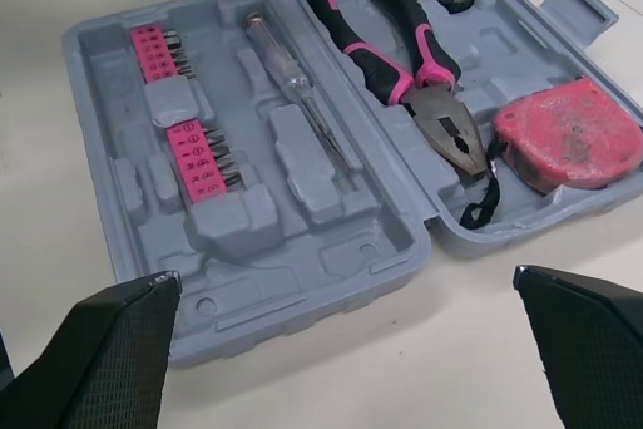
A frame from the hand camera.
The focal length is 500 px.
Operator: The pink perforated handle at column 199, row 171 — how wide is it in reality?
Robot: Roughly 0.6 inches.
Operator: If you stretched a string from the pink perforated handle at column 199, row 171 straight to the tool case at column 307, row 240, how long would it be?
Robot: Roughly 2.2 inches.
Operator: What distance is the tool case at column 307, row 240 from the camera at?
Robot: Roughly 8.1 inches.
